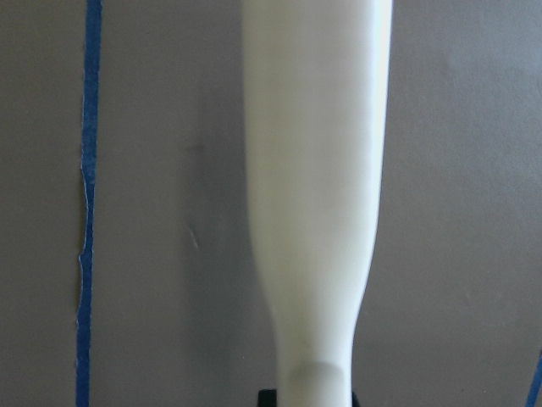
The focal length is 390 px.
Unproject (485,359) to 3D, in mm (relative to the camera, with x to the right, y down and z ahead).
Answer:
(194, 143, 355)

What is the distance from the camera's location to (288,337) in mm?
135

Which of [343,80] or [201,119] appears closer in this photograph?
[343,80]

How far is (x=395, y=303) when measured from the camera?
33.0cm

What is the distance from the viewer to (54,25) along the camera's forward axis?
252 mm

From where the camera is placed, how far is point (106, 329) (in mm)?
302

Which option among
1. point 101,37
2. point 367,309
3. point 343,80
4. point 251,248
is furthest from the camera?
point 367,309

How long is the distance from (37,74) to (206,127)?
0.11 m

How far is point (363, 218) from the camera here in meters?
0.13

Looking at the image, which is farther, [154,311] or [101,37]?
[154,311]

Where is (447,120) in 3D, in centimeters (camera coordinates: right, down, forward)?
(13.5, -6.3, 30.1)

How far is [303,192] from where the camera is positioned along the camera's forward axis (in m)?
0.13

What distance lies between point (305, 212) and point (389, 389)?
0.29m

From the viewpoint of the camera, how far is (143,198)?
0.932ft

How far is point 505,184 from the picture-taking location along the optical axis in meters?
0.32

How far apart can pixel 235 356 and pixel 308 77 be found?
0.26m

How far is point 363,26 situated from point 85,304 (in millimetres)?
275

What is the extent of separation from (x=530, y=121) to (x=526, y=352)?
0.688 ft

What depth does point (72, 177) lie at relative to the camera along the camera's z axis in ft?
0.90

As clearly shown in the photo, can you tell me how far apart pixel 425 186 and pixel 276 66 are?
0.22 m

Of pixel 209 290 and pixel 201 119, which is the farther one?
pixel 209 290

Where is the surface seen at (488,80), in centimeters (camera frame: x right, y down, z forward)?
(16.5, -9.2, 29.8)

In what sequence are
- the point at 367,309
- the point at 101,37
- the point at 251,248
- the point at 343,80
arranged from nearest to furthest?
the point at 343,80, the point at 101,37, the point at 251,248, the point at 367,309
